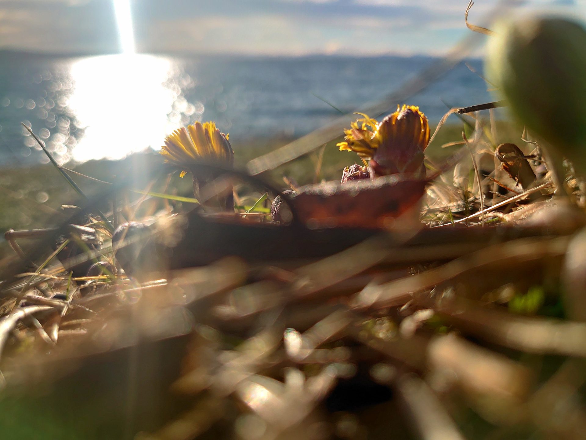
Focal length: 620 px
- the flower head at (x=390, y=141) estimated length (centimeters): 2.4
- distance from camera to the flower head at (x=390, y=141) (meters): 0.162
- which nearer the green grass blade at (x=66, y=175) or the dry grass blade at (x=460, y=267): dry grass blade
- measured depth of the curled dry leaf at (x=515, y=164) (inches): 6.6
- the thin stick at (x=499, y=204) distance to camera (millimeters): 158
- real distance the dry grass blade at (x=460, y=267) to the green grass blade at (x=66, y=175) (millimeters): 135
